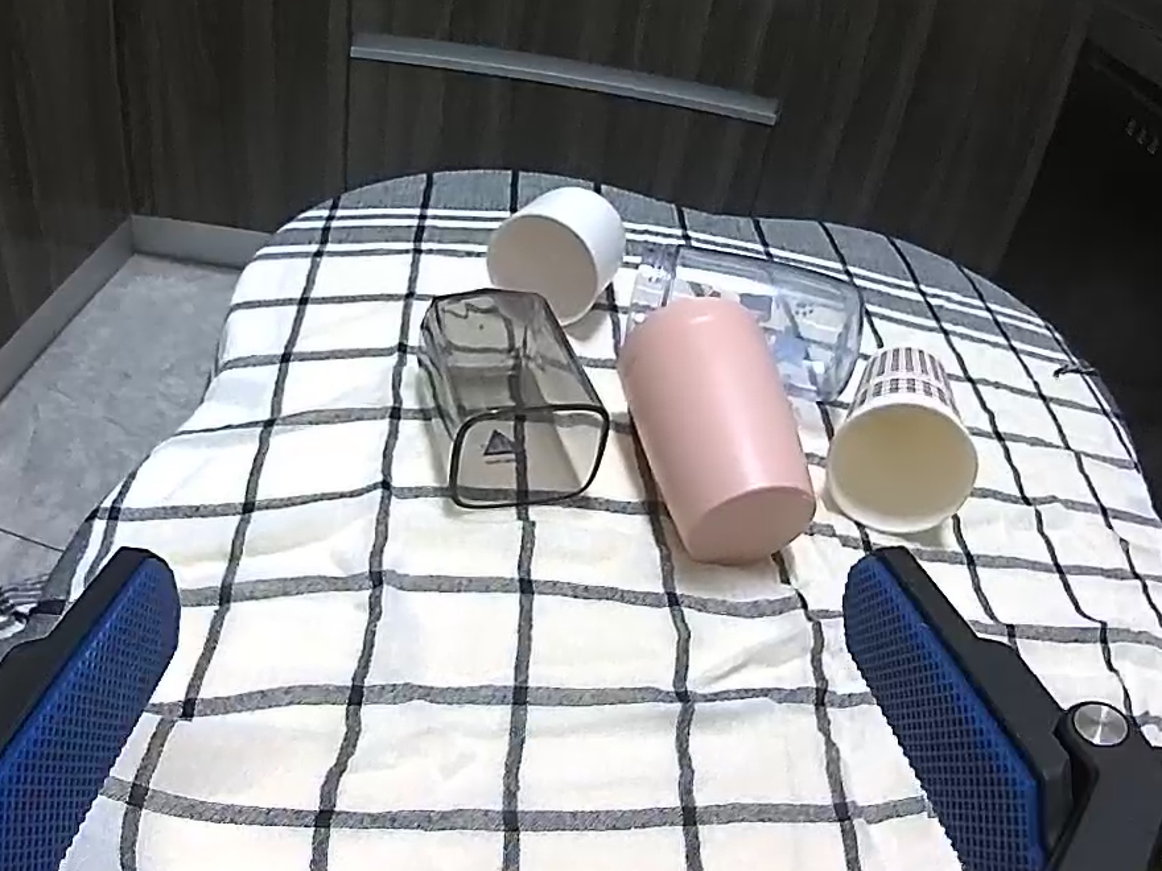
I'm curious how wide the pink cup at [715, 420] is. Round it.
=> It measures about 3 inches.
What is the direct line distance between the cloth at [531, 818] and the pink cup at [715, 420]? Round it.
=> My estimate is 7 inches.
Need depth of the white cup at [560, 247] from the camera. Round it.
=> Somewhere near 17 inches.
